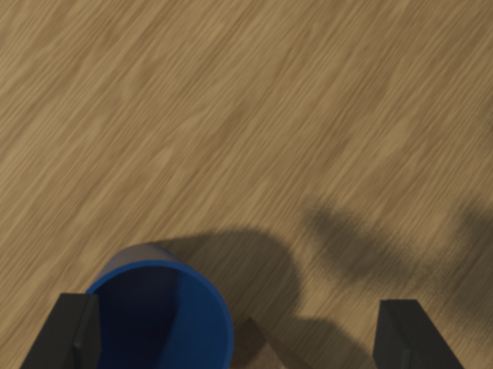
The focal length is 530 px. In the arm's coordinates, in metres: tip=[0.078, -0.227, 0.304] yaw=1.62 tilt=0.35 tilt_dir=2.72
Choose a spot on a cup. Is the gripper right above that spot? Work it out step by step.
Cup: pixel (160, 316)
Spot straight below the gripper: (172, 214)
Gap right in the picture: about -0.007 m
Gap up in the picture: about -0.068 m
Picture right, in the arm's axes = (cos(yaw), sin(yaw)) = (cos(1.62), sin(1.62)) = (-0.049, 0.999)
Picture up, in the arm's axes = (-sin(yaw), cos(yaw)) = (-0.999, -0.049)
Move = gap right * picture right + gap up * picture up = -0.007 * (-0.049, 0.999) + (-0.068) * (-0.999, -0.049) = (0.068, -0.004) m
Target = tip + move = (0.078, -0.227) + (0.068, -0.004) = (0.146, -0.231) m
Length of the move = sqrt(0.068^2 + (-0.004)^2) = 0.068 m
Lined up (within 0.02 m)? 0.068 >= 0.02, so no
